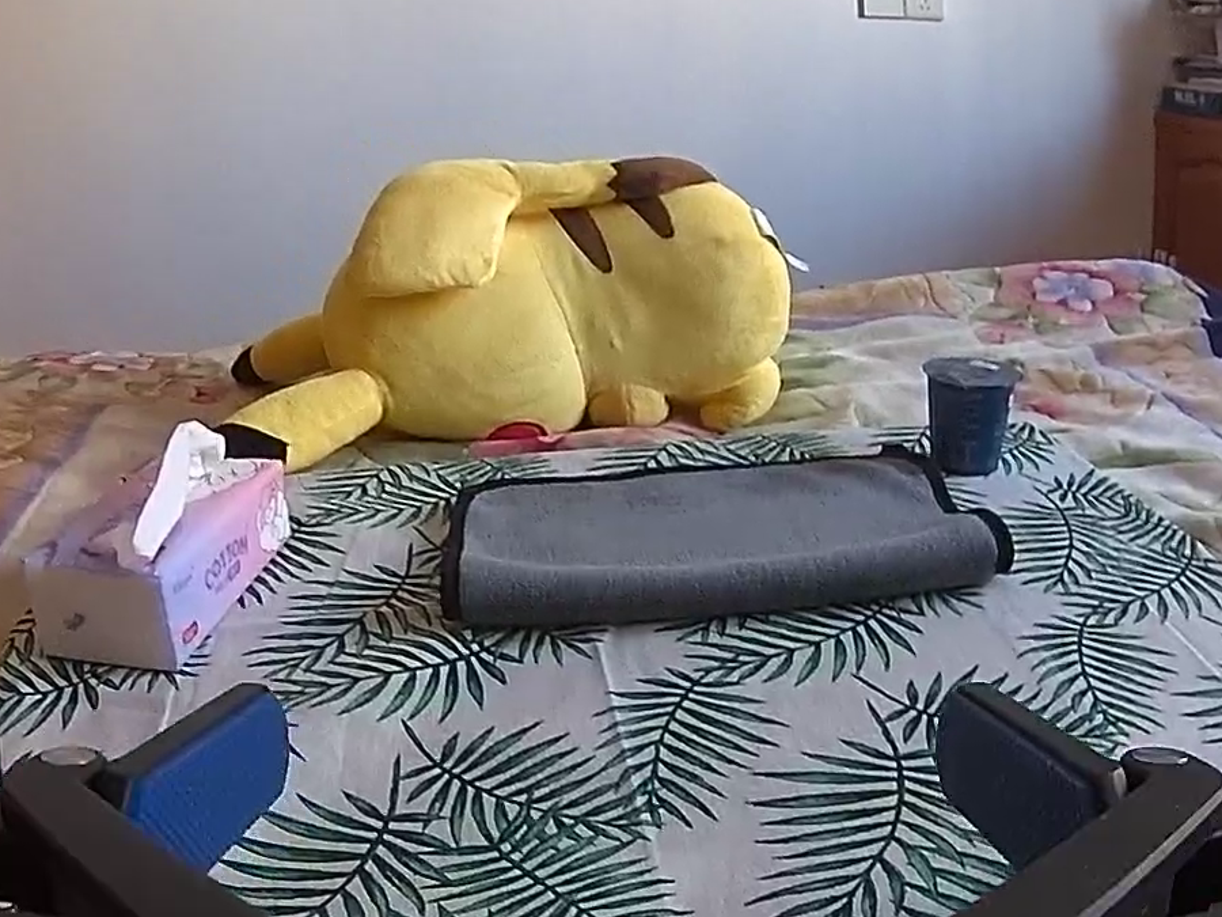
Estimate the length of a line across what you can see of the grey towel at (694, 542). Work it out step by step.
Actual span ≈ 28.3 cm
Edges: (444, 561), (999, 521)
Apparent span = √((999 - 444)² + (561 - 521)²) = 556 px
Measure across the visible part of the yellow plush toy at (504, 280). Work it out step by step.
Actual span ≈ 21.2 cm
Edges: (493, 160), (517, 423)
Apparent span = √((517 - 493)² + (423 - 160)²) = 264 px
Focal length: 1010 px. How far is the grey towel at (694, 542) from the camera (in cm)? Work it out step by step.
Distance from the camera = focal length · actual span / apparent span = 1010 · 28.3 / 556 = 51.4 cm
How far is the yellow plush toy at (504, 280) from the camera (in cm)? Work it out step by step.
Distance from the camera = focal length · actual span / apparent span = 1010 · 21.2 / 264 = 81.1 cm
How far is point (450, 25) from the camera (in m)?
1.617
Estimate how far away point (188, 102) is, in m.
1.605
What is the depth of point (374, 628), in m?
0.484
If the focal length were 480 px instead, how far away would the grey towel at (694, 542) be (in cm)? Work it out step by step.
Distance from the camera = focal length · actual span / apparent span = 480 · 28.3 / 556 = 24.4 cm
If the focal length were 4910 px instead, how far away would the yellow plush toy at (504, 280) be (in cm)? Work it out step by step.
Distance from the camera = focal length · actual span / apparent span = 4910 · 21.2 / 264 = 394.3 cm
